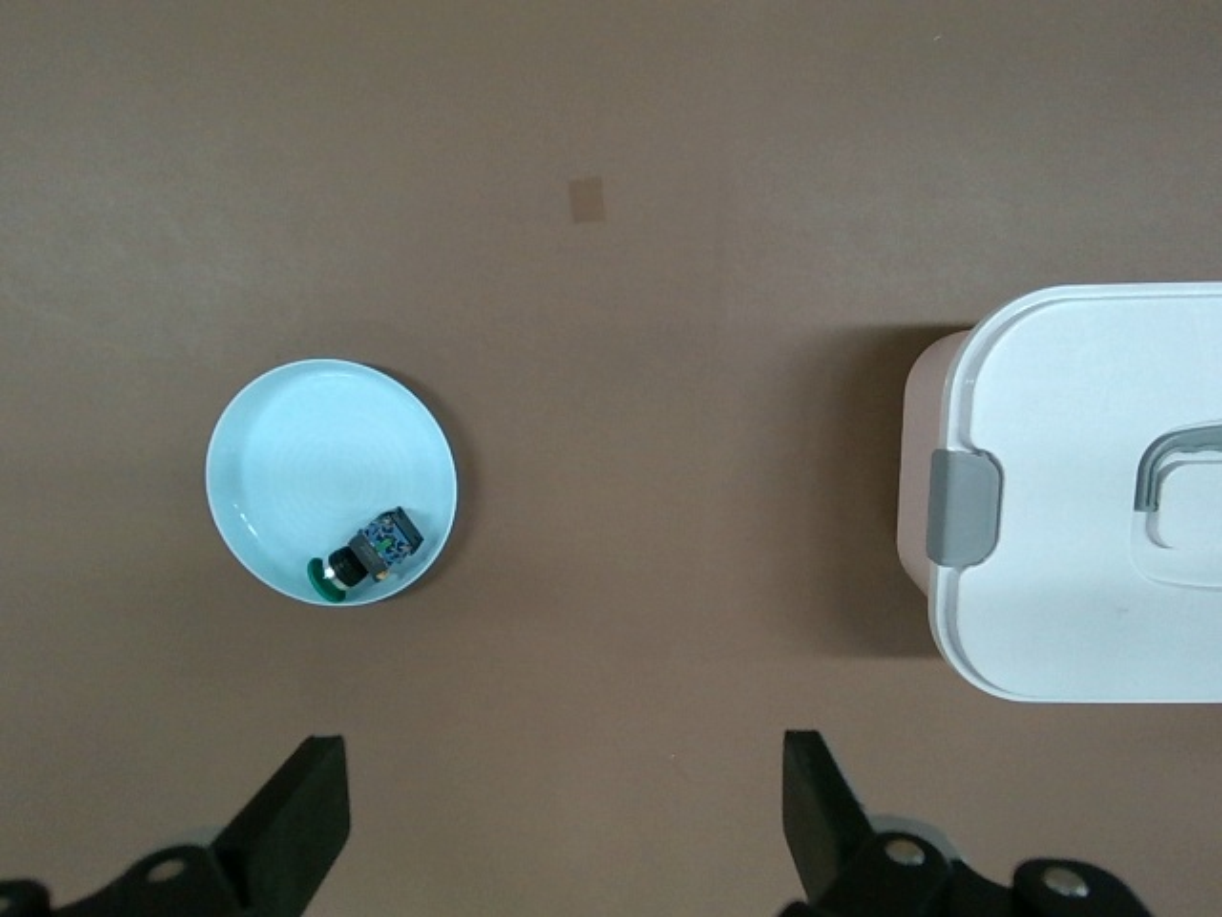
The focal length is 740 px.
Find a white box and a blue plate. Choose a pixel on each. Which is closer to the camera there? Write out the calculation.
White box: at (1089, 480), depth ≈ 40.3 cm
Blue plate: at (289, 461), depth ≈ 55.7 cm
Comparison: 40.3 < 55.7
Answer: white box
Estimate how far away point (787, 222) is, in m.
0.526
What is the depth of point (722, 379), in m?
0.546
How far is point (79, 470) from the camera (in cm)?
56.3
